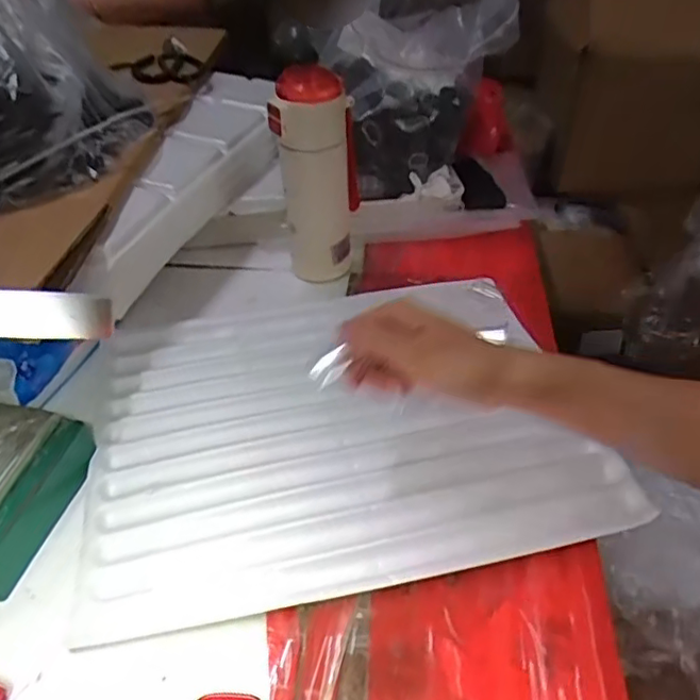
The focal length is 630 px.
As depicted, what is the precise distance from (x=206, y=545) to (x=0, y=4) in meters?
0.65

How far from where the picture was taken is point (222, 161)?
659 millimetres

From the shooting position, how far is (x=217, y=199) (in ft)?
2.24

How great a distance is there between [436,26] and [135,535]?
0.56 meters

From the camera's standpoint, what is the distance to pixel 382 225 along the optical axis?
2.352ft

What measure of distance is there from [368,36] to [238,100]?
207mm

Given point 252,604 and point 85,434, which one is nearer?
point 252,604

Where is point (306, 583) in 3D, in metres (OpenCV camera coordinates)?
(-0.028, 0.152, 0.408)

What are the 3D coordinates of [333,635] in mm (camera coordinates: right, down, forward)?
(-11, 182, 401)

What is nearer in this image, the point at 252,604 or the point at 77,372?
the point at 252,604

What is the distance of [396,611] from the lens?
1.377 ft

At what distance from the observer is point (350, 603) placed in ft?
1.34

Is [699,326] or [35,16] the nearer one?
[35,16]

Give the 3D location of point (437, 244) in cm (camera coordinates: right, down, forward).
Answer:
(9.9, -11.9, 70.8)

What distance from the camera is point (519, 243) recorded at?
28.45 inches

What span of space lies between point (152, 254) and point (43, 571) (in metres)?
0.29

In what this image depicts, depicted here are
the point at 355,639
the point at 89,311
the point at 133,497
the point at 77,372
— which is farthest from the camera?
the point at 77,372

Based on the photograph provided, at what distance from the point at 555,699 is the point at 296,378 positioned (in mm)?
303

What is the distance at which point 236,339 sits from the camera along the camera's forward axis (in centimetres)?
60.7

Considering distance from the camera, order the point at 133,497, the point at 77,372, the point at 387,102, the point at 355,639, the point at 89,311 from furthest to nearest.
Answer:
the point at 387,102 > the point at 77,372 > the point at 133,497 > the point at 355,639 > the point at 89,311

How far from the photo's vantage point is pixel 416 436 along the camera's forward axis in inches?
19.31

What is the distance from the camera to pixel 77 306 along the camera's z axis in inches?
5.97

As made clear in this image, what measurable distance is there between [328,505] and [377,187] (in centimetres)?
42.7
